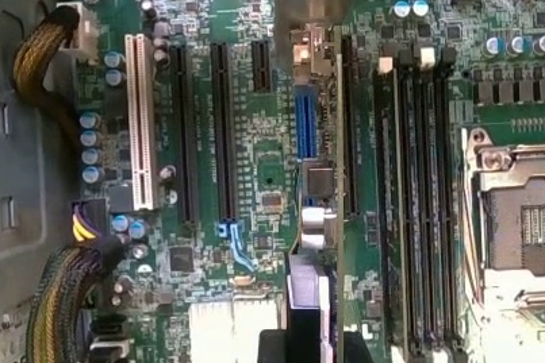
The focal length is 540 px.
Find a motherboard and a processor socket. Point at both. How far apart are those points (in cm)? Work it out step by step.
Motherboard: pixel (509, 251), depth ≈ 27.0 cm
Processor socket: pixel (536, 212), depth ≈ 27.1 cm
Offset in the image plane ≈ 2.4 cm
Depth offset = 27.1 - 27.0 = 0.1 cm
Distance = sqrt(offset in the image plane^2 + depth offset^2) = sqrt(2.4^2 + 0.1^2) = 2.4 cm
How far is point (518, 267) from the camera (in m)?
0.270
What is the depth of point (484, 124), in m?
0.271
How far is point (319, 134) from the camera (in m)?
0.267
